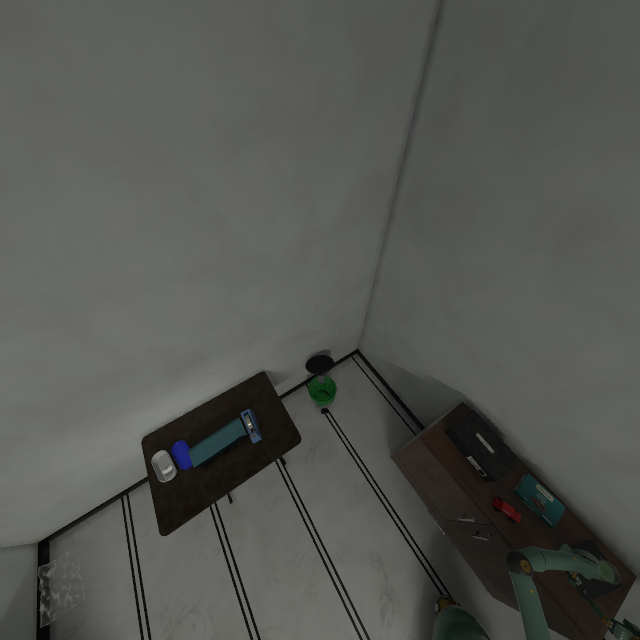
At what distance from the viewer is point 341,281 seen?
5.624 feet

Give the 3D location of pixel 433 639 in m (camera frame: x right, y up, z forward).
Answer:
(0.685, -1.930, 1.500)

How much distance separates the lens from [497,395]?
4.677ft

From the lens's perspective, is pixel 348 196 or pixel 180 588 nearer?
pixel 348 196

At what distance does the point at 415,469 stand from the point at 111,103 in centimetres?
236.0

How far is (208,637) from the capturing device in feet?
5.339

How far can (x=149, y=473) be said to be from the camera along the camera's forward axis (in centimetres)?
152.4

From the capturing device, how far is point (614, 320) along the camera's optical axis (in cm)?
85.3

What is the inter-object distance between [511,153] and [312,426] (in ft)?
7.698

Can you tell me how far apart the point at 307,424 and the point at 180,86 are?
241.0cm

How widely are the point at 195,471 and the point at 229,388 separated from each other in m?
0.542

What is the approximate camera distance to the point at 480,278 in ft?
3.926

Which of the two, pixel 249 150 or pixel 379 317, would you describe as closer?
pixel 249 150

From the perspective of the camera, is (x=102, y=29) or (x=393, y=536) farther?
(x=393, y=536)

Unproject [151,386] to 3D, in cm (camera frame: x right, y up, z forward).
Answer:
(-93.7, -37.0, 138.2)

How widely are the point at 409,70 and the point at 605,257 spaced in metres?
0.980

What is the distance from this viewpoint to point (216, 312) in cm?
127.5

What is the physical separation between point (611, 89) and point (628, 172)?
22.0cm

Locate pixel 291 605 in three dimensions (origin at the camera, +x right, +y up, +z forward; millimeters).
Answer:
(-196, -1966, 1710)

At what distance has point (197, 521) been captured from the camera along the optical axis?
1979mm

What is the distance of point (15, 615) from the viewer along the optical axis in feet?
5.039

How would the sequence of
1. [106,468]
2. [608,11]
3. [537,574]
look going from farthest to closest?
[106,468] → [537,574] → [608,11]

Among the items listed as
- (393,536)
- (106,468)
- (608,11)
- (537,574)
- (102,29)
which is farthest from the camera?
(393,536)
